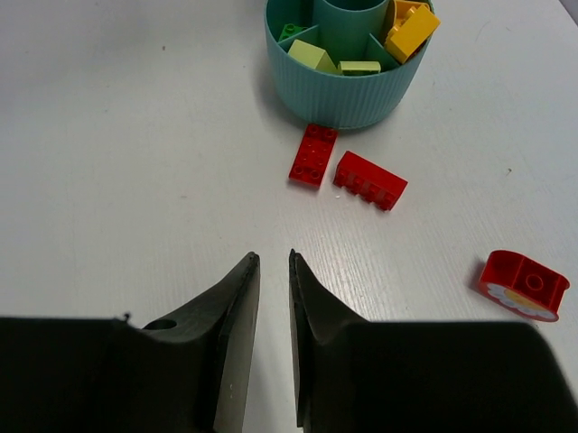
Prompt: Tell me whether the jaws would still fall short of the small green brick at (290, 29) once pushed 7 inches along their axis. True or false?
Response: True.

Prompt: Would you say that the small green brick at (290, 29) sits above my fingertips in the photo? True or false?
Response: True.

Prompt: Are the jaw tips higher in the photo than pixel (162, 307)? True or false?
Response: True.

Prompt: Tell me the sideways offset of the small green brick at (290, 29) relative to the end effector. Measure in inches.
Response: right by 0.2

